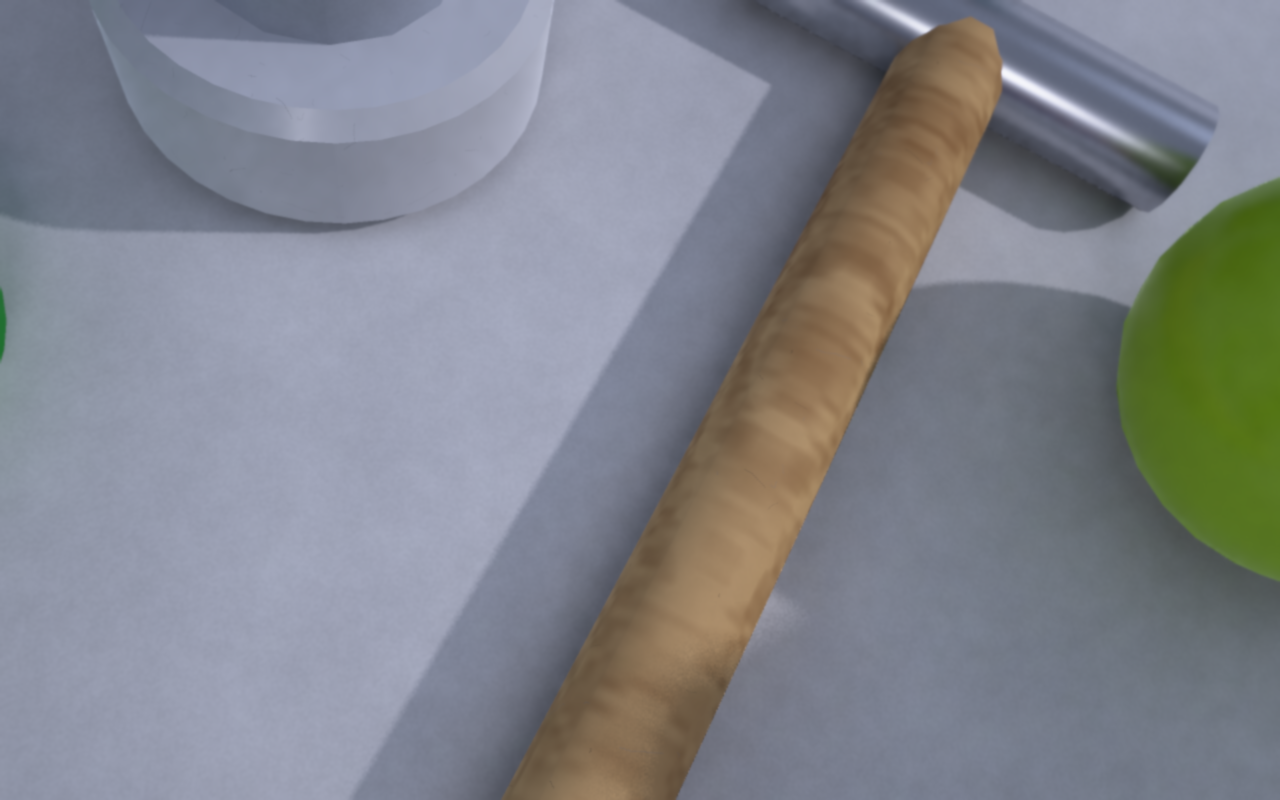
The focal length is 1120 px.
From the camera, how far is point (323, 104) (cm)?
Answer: I'd say 19 cm.
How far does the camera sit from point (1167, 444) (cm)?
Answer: That's 20 cm.
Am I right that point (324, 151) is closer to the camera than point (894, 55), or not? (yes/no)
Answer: yes
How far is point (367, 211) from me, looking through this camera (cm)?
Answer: Point (367, 211) sits about 22 cm away.
